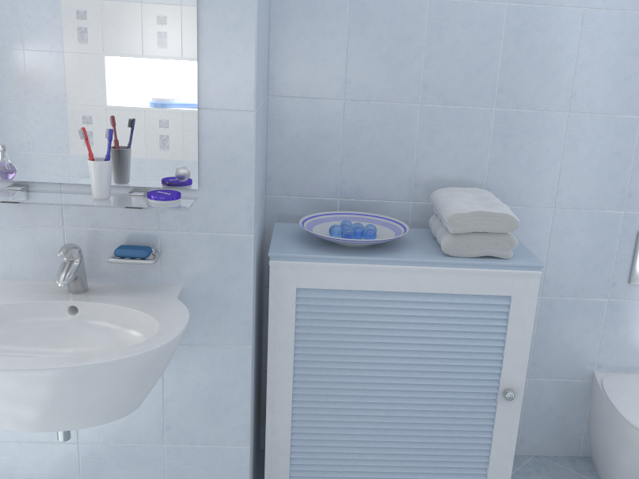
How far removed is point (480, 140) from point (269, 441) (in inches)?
47.8

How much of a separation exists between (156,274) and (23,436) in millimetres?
658

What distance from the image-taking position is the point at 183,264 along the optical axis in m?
1.96

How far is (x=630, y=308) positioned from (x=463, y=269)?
0.89 meters

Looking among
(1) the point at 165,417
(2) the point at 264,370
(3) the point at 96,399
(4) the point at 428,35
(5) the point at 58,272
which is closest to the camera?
(3) the point at 96,399

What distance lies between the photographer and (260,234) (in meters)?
2.24

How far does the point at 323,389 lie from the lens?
2182mm

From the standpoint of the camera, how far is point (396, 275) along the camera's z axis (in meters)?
2.07

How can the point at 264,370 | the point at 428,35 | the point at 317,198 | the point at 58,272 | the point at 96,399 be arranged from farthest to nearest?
the point at 264,370 → the point at 317,198 → the point at 428,35 → the point at 58,272 → the point at 96,399

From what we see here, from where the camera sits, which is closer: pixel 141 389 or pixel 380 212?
pixel 141 389

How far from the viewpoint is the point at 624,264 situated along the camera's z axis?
2501 millimetres

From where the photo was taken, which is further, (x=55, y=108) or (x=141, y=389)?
(x=55, y=108)

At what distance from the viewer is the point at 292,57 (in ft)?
7.53

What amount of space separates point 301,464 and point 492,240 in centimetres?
94

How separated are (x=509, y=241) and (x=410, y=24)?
77 cm

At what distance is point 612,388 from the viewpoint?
2469 millimetres

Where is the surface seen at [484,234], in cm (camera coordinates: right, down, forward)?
(49, -1, 206)

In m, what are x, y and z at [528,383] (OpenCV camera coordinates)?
(0.80, 0.55, 2.63)

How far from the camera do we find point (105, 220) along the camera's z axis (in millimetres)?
1919

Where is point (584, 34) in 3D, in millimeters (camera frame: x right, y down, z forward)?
(868, -671, 2281)

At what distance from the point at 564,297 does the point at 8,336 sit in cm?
184

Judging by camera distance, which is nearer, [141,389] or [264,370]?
[141,389]

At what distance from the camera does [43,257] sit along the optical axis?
195 cm
